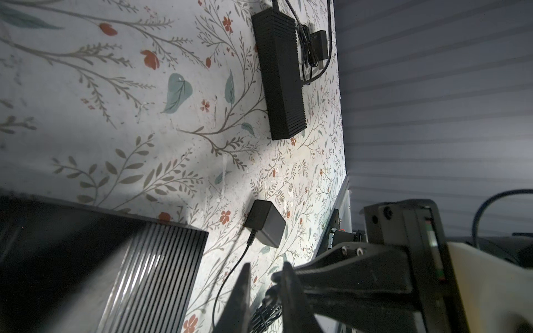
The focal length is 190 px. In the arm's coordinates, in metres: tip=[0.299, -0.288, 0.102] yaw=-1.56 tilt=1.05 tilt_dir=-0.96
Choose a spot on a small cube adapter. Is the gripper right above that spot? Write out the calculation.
Small cube adapter: pixel (266, 227)
Where the gripper would land: (191, 249)
Gap right in the picture ≈ 0.098 m
Gap up in the picture ≈ -0.008 m (measured parallel to the ground, though from here the point appears above the landing spot)
Picture right, in the arm's axes = (cos(yaw), sin(yaw)) = (cos(-1.56), sin(-1.56)) = (0.011, -1.000)
Picture up, in the arm's axes = (-sin(yaw), cos(yaw)) = (1.000, 0.011)
Move = gap right × picture right + gap up × picture up = 0.098 × (0.011, -1.000) + (-0.008) × (1.000, 0.011) = (-0.007, -0.098) m
Target = tip + move = (0.299, -0.288) + (-0.007, -0.098) = (0.292, -0.386) m
Distance to move = √((-0.007)² + (-0.098)²) = 0.098 m
Lined up (within 0.02 m)? 0.098 ≥ 0.02, so no
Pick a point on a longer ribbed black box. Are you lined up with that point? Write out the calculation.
Longer ribbed black box: pixel (279, 72)
Where the gripper would land: (191, 249)
Gap right in the picture ≈ 0.115 m
Gap up in the picture ≈ 0.163 m
Picture right, in the arm's axes = (cos(yaw), sin(yaw)) = (cos(-1.56), sin(-1.56)) = (0.011, -1.000)
Picture up, in the arm's axes = (-sin(yaw), cos(yaw)) = (1.000, 0.011)
Move = gap right × picture right + gap up × picture up = 0.115 × (0.011, -1.000) + 0.163 × (1.000, 0.011) = (0.164, -0.113) m
Target = tip + move = (0.299, -0.288) + (0.164, -0.113) = (0.463, -0.401) m
Distance to move = √(0.164² + (-0.113)²) = 0.199 m
Lined up (within 0.02 m)? 0.199 ≥ 0.02, so no
